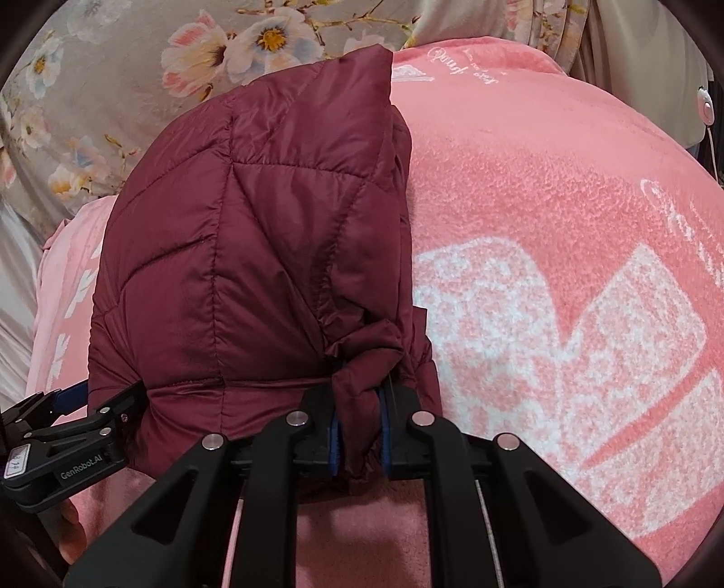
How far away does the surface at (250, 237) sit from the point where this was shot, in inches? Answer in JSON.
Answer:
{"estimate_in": 3.8}
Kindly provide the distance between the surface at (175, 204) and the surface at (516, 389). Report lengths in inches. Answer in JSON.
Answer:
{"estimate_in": 6.9}
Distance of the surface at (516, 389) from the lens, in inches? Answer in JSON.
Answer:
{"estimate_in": 4.0}
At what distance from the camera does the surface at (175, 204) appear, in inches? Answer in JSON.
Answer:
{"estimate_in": 4.1}
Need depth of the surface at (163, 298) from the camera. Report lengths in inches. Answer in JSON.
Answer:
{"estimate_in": 3.9}
